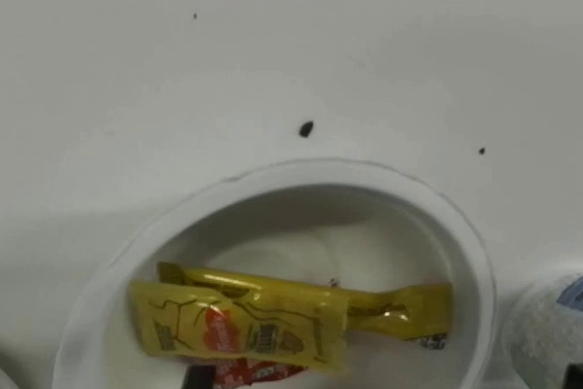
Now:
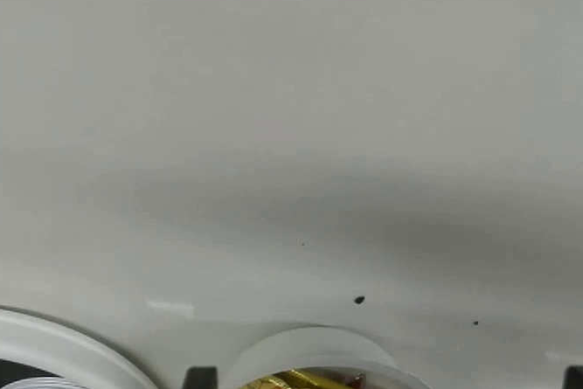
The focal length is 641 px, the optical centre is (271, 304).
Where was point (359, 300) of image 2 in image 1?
[306, 129]
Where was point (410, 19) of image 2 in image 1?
out of view
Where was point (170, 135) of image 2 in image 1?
out of view
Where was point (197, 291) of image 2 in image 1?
[30, 151]
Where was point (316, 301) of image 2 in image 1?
[240, 142]
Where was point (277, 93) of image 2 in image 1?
out of view
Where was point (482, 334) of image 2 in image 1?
[494, 170]
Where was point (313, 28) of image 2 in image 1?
out of view
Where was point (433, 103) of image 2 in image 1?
out of view
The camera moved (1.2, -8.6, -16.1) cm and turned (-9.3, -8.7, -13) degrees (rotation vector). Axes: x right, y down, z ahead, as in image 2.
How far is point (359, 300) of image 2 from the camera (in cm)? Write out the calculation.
Match in image 1: (306, 129)
Lens distortion: small
Corrected for the turn = (306, 129) rotated by (9.3, 8.7, 13) degrees = (464, 31)
Shift in y = 31 - 300 = -269 px
Pixels from centre = 31 - 304 = -273 px
Depth = (focal length × move down - pixels from centre × move ahead) / shift = (641 × (-8.6) - (-273) × (-16.1)) / (-269) = (-5512.6 - 4395.3) / (-269) = -9907.9 / (-269) = 36.8 cm
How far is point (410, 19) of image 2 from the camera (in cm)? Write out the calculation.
Match in image 1: out of view, so can't triangulate
Estimated depth ≈ 26.2 cm
